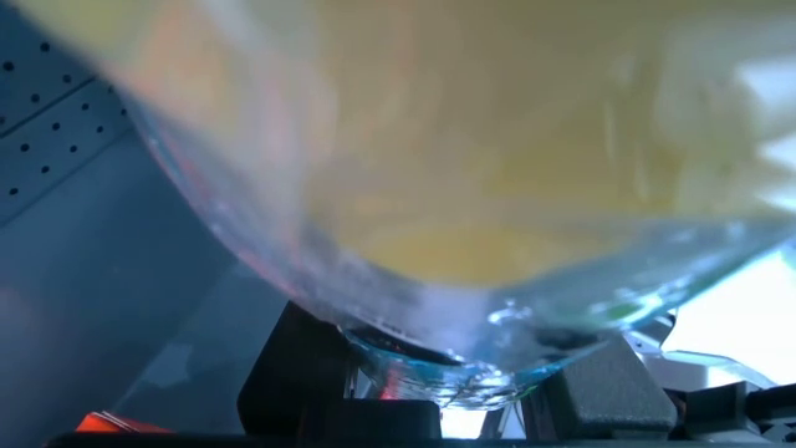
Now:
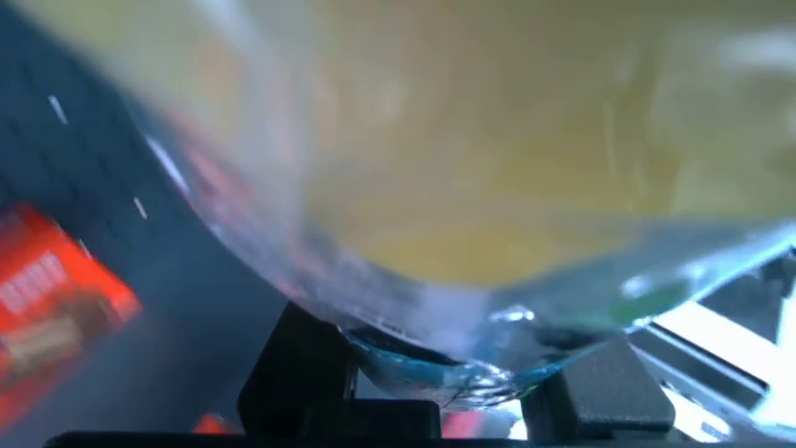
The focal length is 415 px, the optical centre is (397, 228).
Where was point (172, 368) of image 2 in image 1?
[53, 361]
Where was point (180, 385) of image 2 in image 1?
[66, 378]
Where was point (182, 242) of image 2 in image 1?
[58, 211]
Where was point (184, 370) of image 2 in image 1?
[70, 360]
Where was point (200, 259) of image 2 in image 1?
[85, 231]
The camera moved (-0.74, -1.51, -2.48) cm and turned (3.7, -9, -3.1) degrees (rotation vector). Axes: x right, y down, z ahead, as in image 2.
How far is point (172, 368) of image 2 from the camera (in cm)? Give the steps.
Match in image 1: (53, 361)
Lens distortion: small
With the camera's turn undone = (53, 361) rotated by (-3.7, 9, 3.1) degrees = (139, 359)
Disparity in x = 139 - 172 = -33 px
Pixels from centre = 139 - 397 = -258 px
Depth = (focal length * move right - pixels from centre * move ahead) / disparity = (415 * (-0.74) - (-258) * (-2.48)) / (-33) = (-307.1 - 639.84) / (-33) = -946.94 / (-33) = 28.7 cm
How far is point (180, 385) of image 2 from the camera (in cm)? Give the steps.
Match in image 1: (66, 378)
Lens distortion: small
With the camera's turn undone = (66, 378) rotated by (-3.7, 9, 3.1) degrees = (148, 376)
Disparity in x = 148 - 180 = -32 px
Pixels from centre = 148 - 397 = -249 px
Depth = (focal length * move right - pixels from centre * move ahead) / disparity = (415 * (-0.74) - (-249) * (-2.48)) / (-32) = (-307.1 - 617.52) / (-32) = -924.62 / (-32) = 28.9 cm
